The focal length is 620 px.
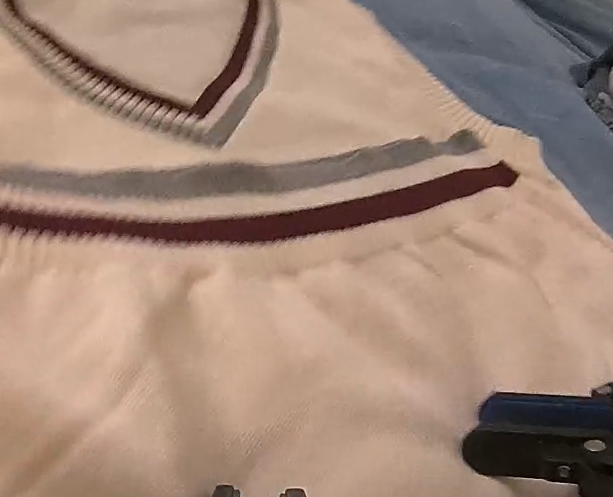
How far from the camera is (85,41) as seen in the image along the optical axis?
0.321 metres

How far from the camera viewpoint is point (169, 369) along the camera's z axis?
0.549ft

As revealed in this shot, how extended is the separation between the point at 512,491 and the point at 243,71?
252 millimetres

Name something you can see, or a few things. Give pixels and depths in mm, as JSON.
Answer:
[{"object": "cream knit vest", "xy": [114, 349], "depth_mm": 163}]

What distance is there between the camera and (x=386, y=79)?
37.9cm

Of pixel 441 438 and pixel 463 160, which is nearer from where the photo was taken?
pixel 441 438

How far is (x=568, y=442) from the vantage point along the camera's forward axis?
0.178 m

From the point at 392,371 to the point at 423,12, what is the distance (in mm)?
379

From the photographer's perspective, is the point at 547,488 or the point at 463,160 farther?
the point at 463,160

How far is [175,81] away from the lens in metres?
0.311

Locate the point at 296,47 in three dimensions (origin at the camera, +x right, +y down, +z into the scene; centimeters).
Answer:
(-0.5, -12.7, 37.5)

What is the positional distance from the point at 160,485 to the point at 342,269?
120mm

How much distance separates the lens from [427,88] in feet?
1.270

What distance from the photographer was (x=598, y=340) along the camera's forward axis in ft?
0.893

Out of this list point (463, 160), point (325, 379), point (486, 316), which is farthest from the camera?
point (463, 160)

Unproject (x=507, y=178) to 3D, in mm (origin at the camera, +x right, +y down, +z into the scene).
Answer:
(112, -42, 337)

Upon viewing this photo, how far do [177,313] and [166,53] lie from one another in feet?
0.653

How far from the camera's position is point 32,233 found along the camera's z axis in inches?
7.54
